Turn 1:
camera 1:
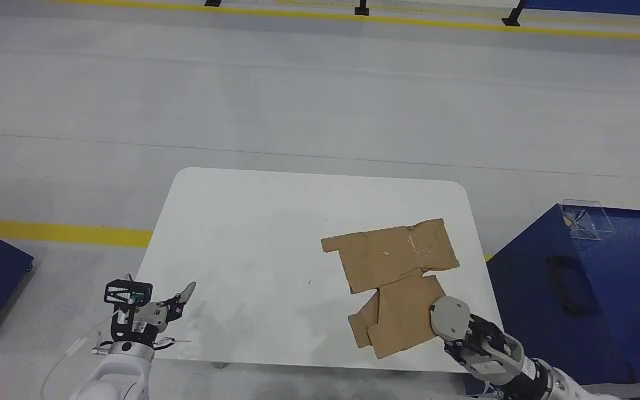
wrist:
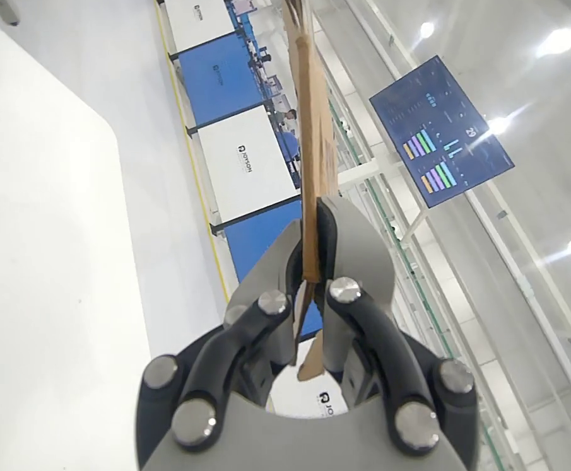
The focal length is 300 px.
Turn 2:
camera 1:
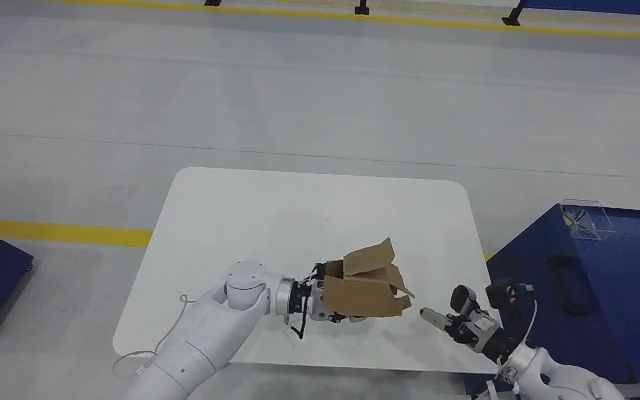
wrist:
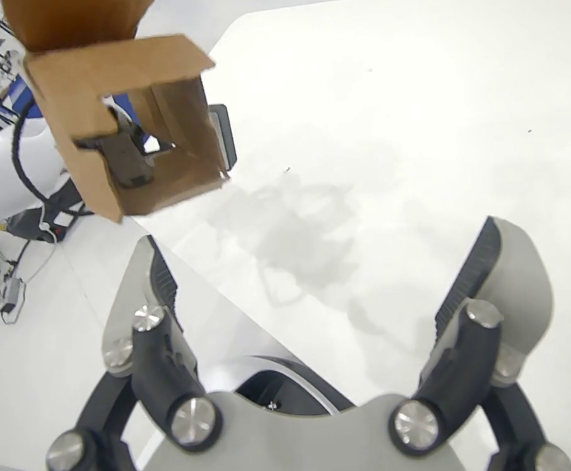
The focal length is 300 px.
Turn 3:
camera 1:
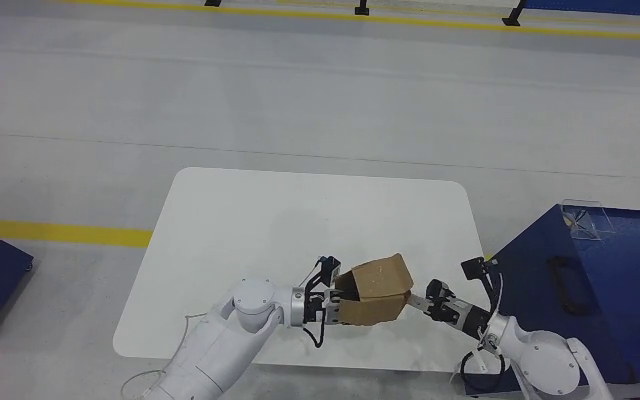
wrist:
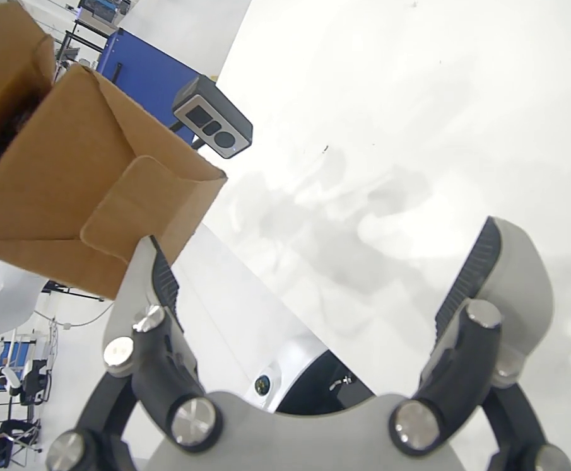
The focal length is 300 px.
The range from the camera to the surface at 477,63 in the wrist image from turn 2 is 0.4 metres.
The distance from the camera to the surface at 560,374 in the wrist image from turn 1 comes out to 3.8 metres.
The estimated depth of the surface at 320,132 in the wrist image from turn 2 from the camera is 0.5 metres.
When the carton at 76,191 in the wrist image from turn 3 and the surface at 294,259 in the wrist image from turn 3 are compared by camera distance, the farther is the surface at 294,259 in the wrist image from turn 3.
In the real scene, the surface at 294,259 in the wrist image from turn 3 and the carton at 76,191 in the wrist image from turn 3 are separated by 0.3 metres, point to point.
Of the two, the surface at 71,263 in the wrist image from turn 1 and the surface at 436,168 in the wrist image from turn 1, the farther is the surface at 436,168 in the wrist image from turn 1.
